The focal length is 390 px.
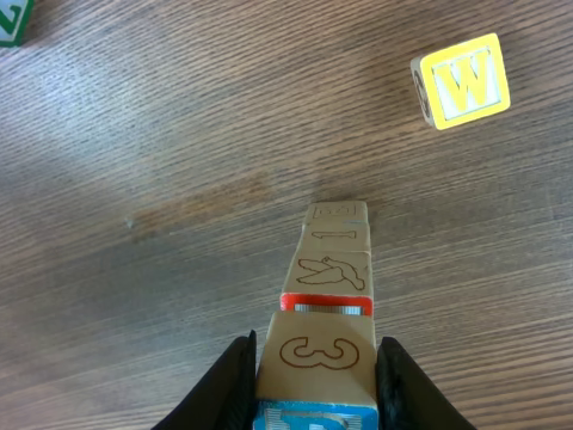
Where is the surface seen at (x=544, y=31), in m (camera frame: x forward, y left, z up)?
(0.159, -0.113, 0.081)

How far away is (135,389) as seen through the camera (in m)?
0.282

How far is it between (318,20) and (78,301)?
0.736 ft

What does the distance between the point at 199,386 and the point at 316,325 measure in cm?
4.3

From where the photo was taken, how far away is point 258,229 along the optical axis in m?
0.219

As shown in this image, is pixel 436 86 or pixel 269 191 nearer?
pixel 436 86

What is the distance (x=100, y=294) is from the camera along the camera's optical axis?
0.255 meters

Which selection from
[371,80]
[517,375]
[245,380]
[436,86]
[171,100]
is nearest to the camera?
[245,380]

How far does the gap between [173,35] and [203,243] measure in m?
0.110

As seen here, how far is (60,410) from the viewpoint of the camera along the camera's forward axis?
0.304 metres

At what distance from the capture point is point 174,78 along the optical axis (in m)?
0.197

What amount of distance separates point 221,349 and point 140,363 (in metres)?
0.061

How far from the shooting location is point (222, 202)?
0.217m

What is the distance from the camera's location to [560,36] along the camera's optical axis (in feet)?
0.521

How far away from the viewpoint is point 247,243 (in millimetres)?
223

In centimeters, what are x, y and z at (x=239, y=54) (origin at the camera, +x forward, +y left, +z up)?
(18.7, 2.2, 7.7)

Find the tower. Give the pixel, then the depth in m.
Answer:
(334, 269), 0.135 m

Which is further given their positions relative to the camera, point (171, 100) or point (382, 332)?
point (382, 332)
